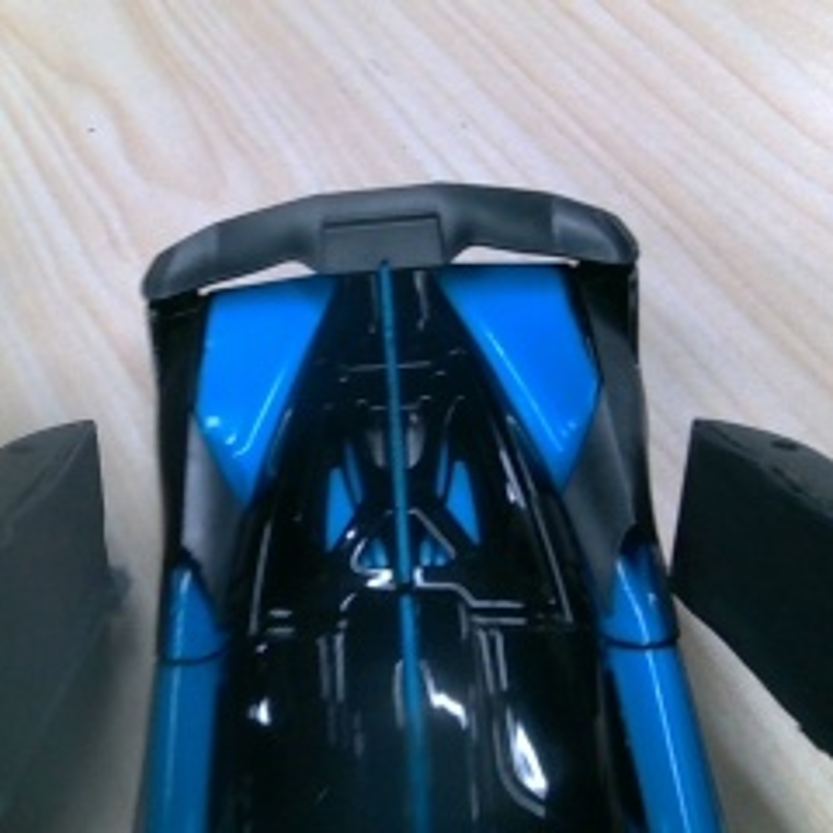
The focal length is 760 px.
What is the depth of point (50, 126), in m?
0.177
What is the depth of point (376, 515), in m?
0.080
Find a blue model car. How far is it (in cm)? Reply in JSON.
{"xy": [421, 675], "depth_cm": 7.2}
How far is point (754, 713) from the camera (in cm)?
10.2
